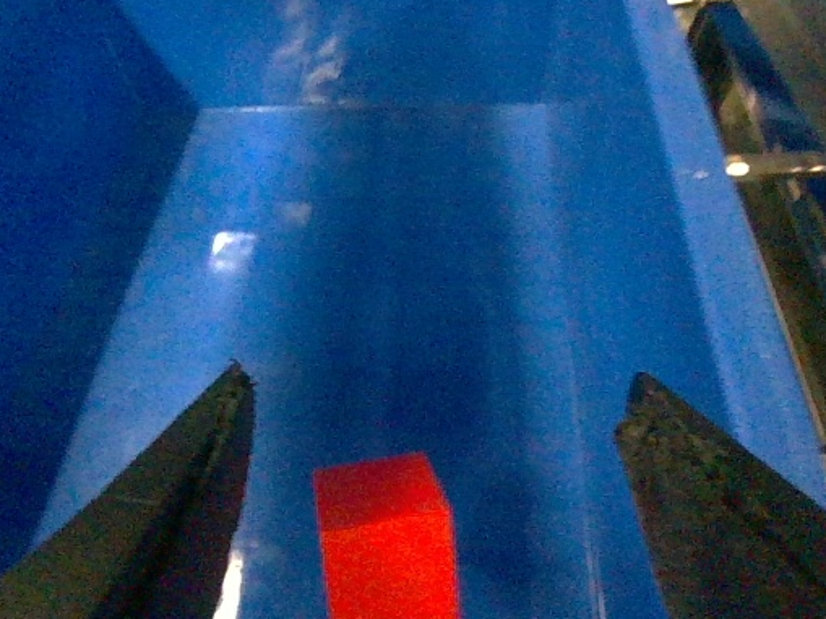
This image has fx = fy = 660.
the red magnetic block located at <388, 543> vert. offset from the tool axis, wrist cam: 8 cm down
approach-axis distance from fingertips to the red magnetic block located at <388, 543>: 3 cm
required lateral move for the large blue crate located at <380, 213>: Left
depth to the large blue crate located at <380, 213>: 42 cm
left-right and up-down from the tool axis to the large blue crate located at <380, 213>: 1 cm left, 12 cm down
